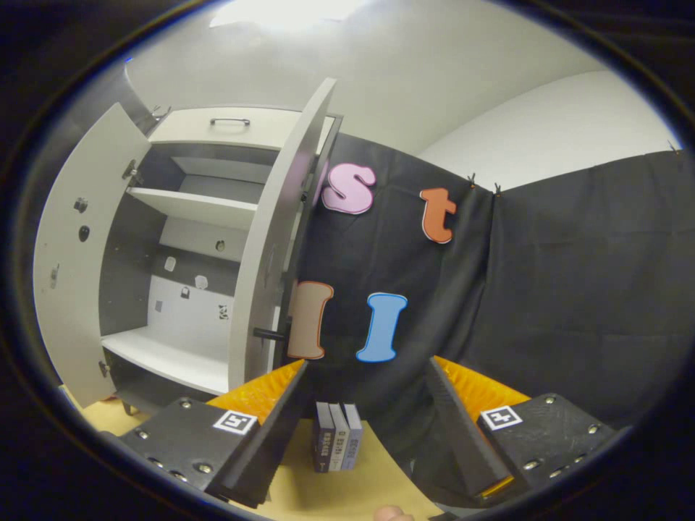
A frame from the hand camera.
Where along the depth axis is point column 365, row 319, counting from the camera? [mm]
The camera is 828 millimeters from point column 365, row 319.
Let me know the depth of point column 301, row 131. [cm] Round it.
Its depth is about 20 centimeters.
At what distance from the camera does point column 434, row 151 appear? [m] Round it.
The depth is 1.64 meters.
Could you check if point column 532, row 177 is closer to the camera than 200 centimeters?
yes
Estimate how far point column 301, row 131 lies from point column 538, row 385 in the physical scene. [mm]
Somewhere around 941 millimeters.
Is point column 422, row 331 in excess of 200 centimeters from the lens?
no
